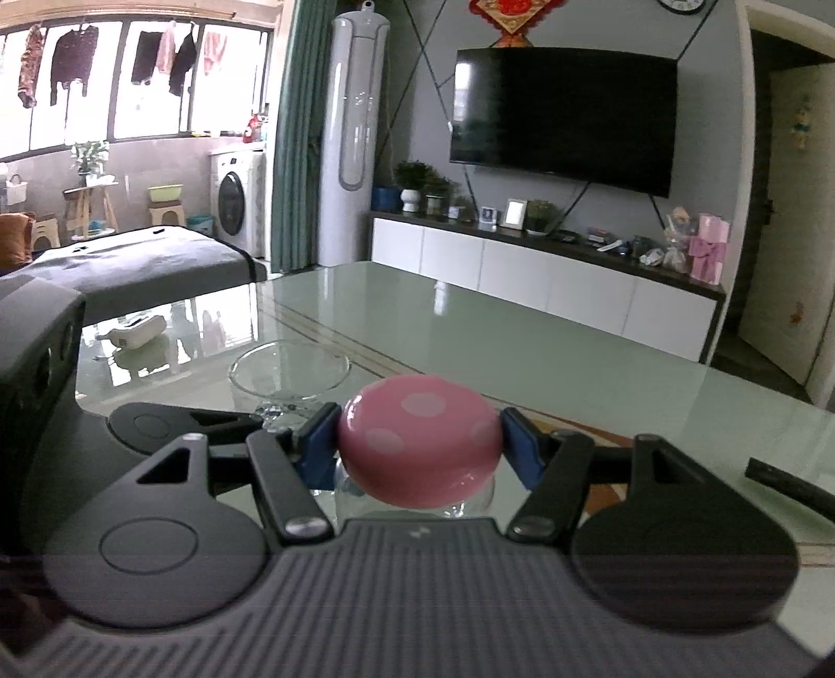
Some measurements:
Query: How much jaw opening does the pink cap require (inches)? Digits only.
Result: 2.1
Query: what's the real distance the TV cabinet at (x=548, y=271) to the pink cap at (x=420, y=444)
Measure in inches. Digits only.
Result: 67.4
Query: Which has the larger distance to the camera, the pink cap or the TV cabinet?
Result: TV cabinet
